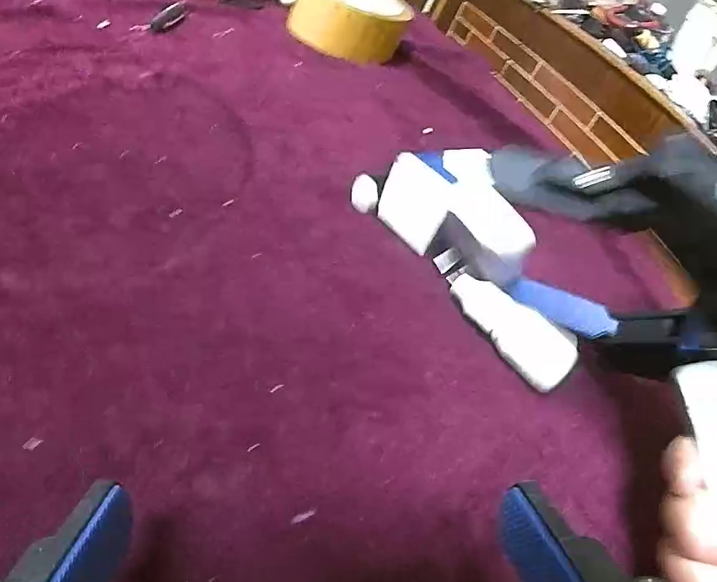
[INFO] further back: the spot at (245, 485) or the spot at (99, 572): the spot at (245, 485)
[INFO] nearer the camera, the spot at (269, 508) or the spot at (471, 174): the spot at (269, 508)
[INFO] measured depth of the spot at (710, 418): 0.145 m
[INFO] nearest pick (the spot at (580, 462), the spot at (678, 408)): the spot at (580, 462)
